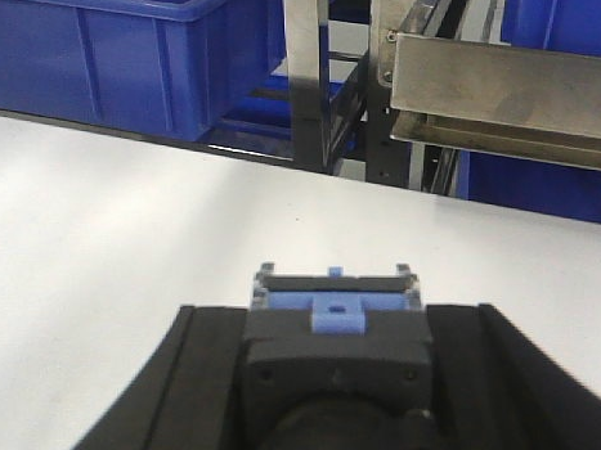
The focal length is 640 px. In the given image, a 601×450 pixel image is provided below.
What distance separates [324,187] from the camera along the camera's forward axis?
0.654 m

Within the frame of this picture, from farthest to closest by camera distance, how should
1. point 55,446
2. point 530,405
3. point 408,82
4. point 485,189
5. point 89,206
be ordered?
point 485,189, point 89,206, point 408,82, point 55,446, point 530,405

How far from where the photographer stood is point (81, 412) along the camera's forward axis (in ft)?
1.611

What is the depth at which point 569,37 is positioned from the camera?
48.4 cm

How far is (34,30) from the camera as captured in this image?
76.6 centimetres

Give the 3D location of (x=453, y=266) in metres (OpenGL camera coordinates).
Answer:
(0.137, -0.037, -0.567)

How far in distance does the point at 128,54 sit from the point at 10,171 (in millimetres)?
183

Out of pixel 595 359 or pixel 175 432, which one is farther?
pixel 595 359

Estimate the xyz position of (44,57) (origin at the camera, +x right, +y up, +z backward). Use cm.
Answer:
(-31.1, 20.5, -78.5)

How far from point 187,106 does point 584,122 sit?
1.479 feet

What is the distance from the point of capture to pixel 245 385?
97mm

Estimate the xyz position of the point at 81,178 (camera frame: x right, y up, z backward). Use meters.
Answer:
(-0.228, 0.050, -0.681)

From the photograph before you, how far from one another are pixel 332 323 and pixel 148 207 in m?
0.562

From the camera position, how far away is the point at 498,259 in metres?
0.572

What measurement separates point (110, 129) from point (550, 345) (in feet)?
1.904

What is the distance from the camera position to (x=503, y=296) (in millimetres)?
542

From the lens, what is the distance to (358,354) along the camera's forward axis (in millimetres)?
98

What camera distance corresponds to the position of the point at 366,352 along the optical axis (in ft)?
0.322

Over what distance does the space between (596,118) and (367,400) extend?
47.9cm

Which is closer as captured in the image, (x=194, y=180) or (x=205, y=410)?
(x=205, y=410)

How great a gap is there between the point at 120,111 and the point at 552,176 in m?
0.754

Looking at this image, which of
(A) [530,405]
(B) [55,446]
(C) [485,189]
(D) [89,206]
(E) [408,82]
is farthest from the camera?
(C) [485,189]

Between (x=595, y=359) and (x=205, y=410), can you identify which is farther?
(x=595, y=359)
